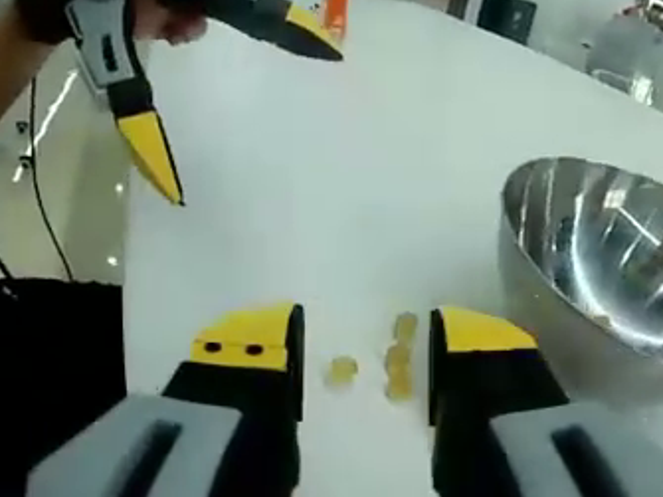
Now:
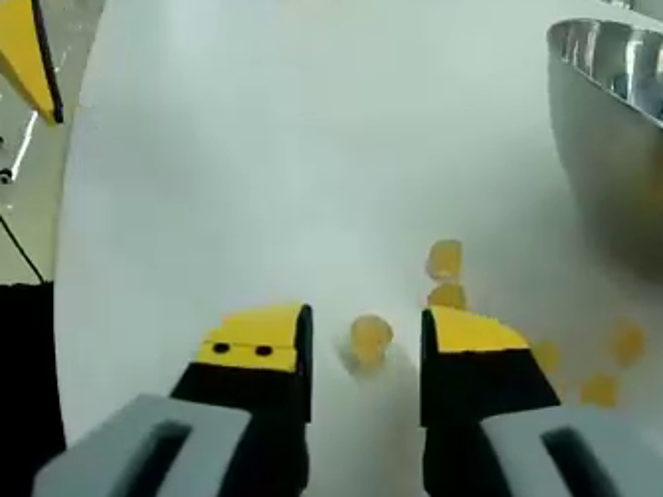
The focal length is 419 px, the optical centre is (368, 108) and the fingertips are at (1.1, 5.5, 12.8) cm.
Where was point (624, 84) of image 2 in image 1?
[572, 217]
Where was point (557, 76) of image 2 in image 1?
[501, 217]
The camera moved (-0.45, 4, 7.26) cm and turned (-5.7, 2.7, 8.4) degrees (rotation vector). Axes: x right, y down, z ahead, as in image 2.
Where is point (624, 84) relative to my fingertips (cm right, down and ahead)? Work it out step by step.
Match in image 1: (572, 217)
Lens distortion: too large to triangulate
Depth ≈ 20.0 cm
Right of the camera ≈ 14.1 cm
Down from the camera ≈ -1.4 cm
From the fingertips = (right, down, depth) - fingertips = (14.1, -1.4, 20.0) - (1.1, 5.5, 12.8) = (13.0, -6.9, 7.2) cm
Would closing now pinch that exact spot? no
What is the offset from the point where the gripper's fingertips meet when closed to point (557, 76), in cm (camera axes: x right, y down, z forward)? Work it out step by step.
Match in image 1: (501, 217)
Lens distortion: too large to triangulate
Depth ≈ 15.1 cm
Right of the camera ≈ 7.3 cm
Down from the camera ≈ -1.3 cm
From the fingertips = (right, down, depth) - fingertips = (7.3, -1.3, 15.1) - (1.1, 5.5, 12.8) = (6.2, -6.8, 2.3) cm
Would closing now pinch that exact spot? no
